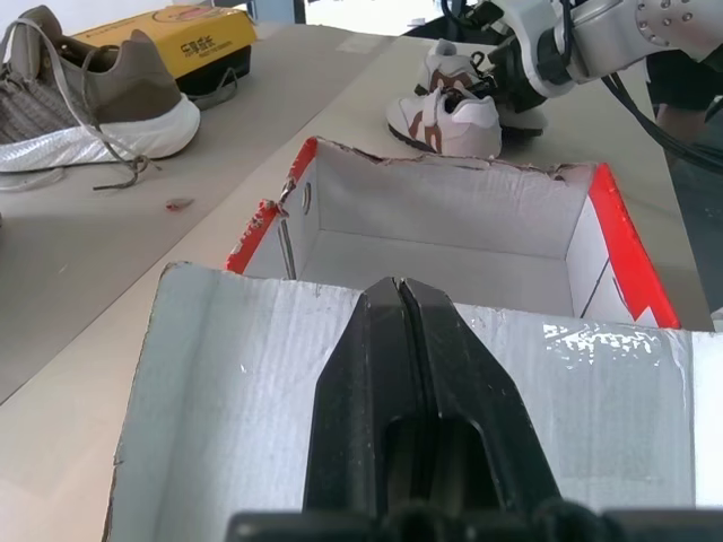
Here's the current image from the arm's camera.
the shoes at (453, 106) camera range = 40.4 centimetres
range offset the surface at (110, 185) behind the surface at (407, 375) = 30.3 centimetres
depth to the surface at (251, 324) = 12.2 centimetres
